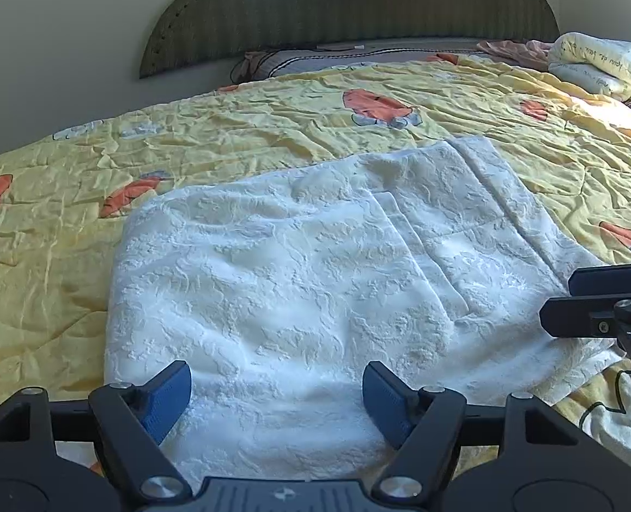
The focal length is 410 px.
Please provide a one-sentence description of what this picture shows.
A black gripper with two fingers is positioned before a folded white textured fabric item lying on a yellow patterned bedspread, with a dark headboard in the background.
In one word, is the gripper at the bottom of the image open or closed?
Open
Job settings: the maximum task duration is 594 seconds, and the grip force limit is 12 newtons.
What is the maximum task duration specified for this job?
594 seconds
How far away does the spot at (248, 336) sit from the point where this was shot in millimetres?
179
